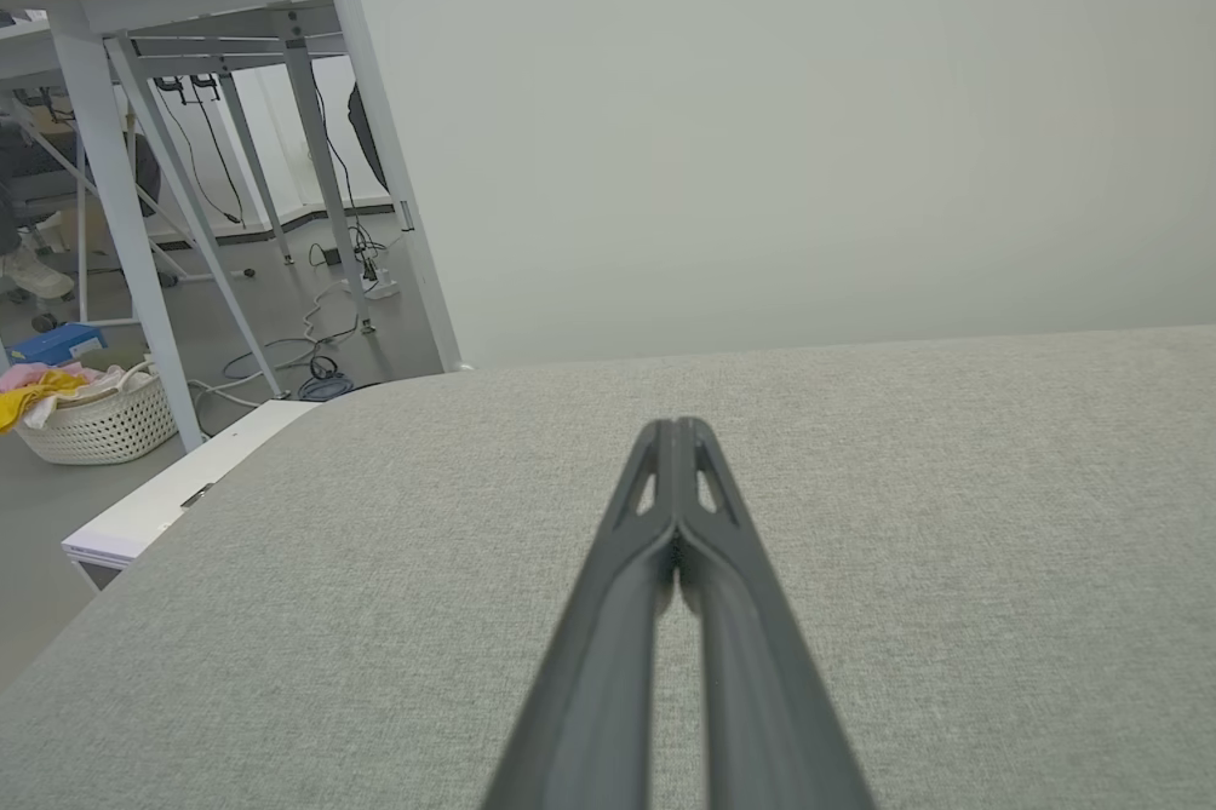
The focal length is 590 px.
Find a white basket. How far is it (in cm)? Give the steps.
Position in the image: (104, 431)
Opposite edges: (86, 403), (115, 463)
Span in the image = √((115 − 86)² + (463 − 403)²) = 67 px
Actual span ≈ 12.8 cm
Depth = focal length × actual span ÷ span in the image = 590 × 12.8 ÷ 67 = 112.7 cm
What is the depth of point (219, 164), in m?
2.233
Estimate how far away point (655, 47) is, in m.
0.575
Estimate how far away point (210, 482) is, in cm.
75.0
